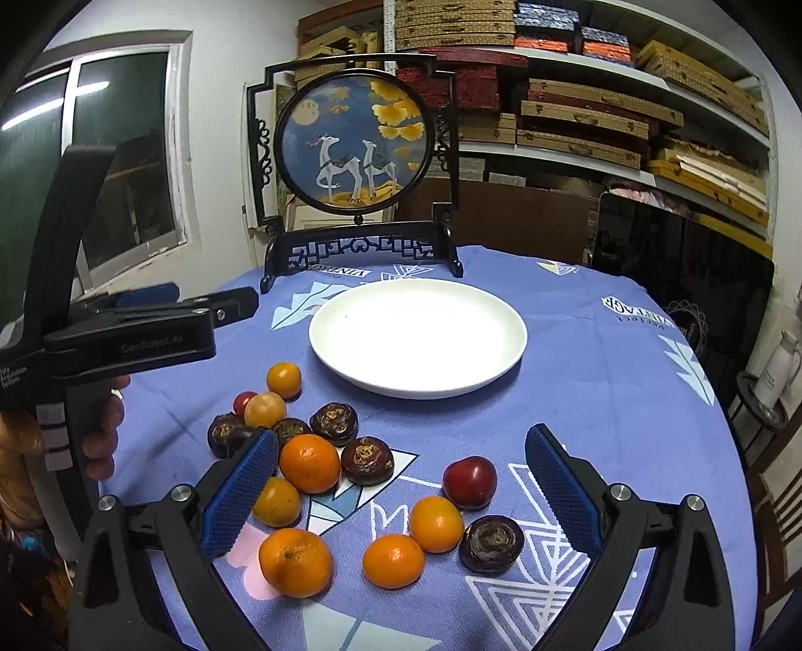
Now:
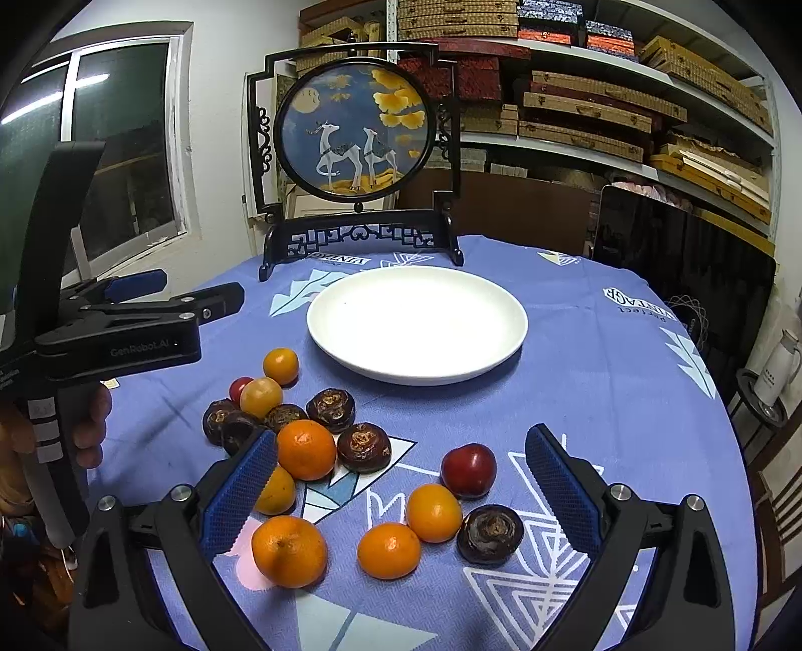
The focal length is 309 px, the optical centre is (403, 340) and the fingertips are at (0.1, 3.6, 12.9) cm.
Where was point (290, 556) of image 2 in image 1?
[297, 567]
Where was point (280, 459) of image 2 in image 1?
[284, 471]
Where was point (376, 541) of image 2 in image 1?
[380, 552]
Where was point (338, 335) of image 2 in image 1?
[339, 348]
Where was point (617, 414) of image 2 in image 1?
[617, 421]
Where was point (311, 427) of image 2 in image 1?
[315, 441]
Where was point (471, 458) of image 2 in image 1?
[472, 470]
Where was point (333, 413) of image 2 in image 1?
[336, 427]
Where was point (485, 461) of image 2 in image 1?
[486, 473]
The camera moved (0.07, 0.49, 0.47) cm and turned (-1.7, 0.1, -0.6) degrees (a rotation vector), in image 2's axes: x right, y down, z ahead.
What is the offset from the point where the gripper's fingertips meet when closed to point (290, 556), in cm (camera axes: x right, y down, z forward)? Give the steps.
Same point in image 1: (297, 567)
Lens distortion: too large to triangulate
Depth by eye ≈ 12.9 cm
Right of the camera ≈ -6.1 cm
Down from the camera ≈ 11.7 cm
From the fingertips = (right, down, depth) - fingertips = (-6.1, 11.7, 12.9) - (0.1, 3.6, 12.9) = (-6.2, 8.1, 0.0) cm
Between the fingers? no
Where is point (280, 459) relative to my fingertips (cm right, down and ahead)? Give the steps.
Same point in image 1: (284, 471)
Lens distortion: too large to triangulate
Depth by eye ≈ 19.3 cm
Right of the camera ≈ -8.6 cm
Down from the camera ≈ 8.3 cm
From the fingertips = (right, down, depth) - fingertips = (-8.6, 8.3, 19.3) - (0.1, 3.6, 12.9) = (-8.7, 4.7, 6.4) cm
Between the fingers? no
